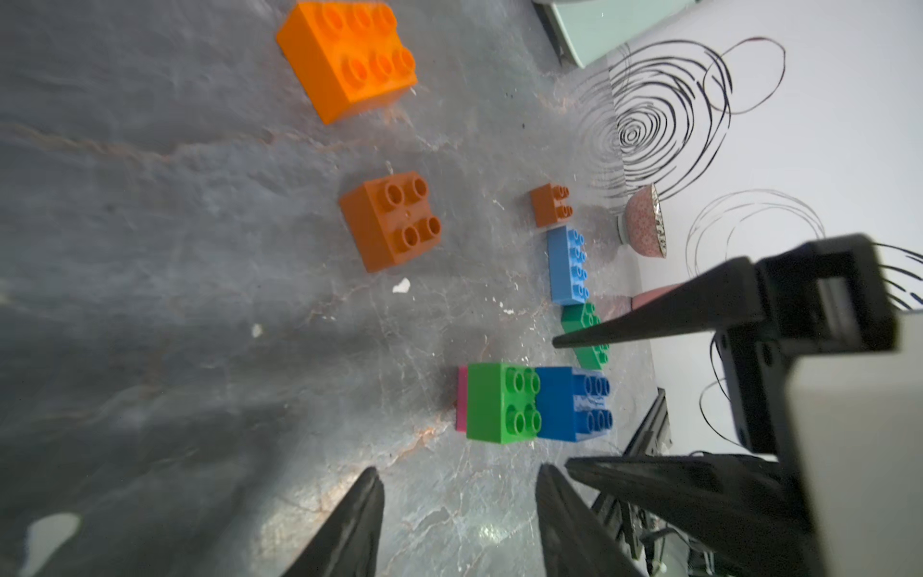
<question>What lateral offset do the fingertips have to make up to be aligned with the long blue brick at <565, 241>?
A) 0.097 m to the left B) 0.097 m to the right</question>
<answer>B) 0.097 m to the right</answer>
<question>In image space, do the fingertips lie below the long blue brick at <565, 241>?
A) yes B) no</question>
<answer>A) yes</answer>
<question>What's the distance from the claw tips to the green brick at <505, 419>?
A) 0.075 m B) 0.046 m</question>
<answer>B) 0.046 m</answer>
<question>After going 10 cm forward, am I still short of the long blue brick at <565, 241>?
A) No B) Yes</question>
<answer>B) Yes</answer>
